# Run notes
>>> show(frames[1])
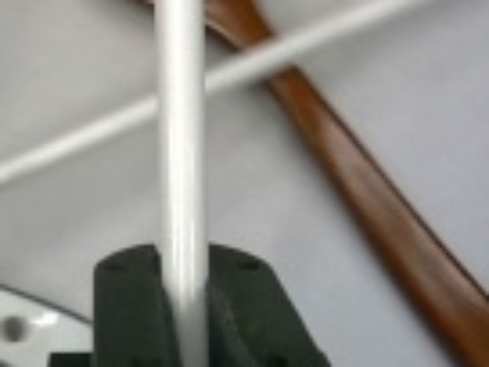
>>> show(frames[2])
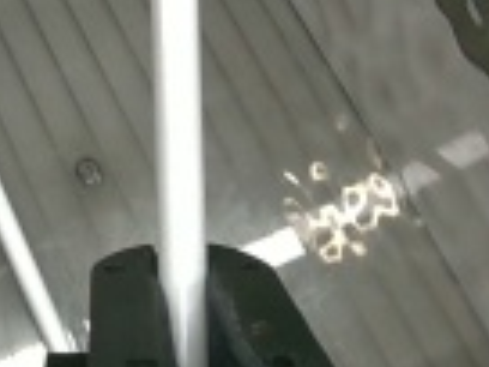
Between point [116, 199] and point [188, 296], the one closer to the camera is point [188, 296].
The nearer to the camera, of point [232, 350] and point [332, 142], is point [232, 350].
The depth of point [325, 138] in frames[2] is 22 centimeters.
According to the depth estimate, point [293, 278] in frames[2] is 20 centimeters from the camera.
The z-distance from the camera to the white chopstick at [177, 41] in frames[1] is 10 centimeters.
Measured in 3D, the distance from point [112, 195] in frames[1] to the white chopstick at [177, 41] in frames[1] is 9 centimeters.
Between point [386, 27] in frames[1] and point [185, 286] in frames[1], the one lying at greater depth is point [386, 27] in frames[1].
